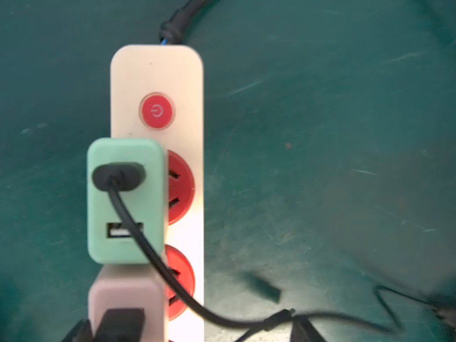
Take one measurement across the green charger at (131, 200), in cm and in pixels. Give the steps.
Actual size ≈ 2.7 cm
Edge pixels: (86, 201), (167, 200)
Apparent size = √((167 − 86)² + (201 − 200)²) = 81 px
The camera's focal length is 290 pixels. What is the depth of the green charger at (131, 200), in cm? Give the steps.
Depth = focal length × actual size ÷ apparent size = 290 × 2.7 ÷ 81 = 9.7 cm
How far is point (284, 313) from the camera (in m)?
0.178
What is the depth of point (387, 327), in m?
0.181
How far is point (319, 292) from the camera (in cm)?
17.9
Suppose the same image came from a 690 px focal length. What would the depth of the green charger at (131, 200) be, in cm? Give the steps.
Depth = focal length × actual size ÷ apparent size = 690 × 2.7 ÷ 81 = 23.0 cm
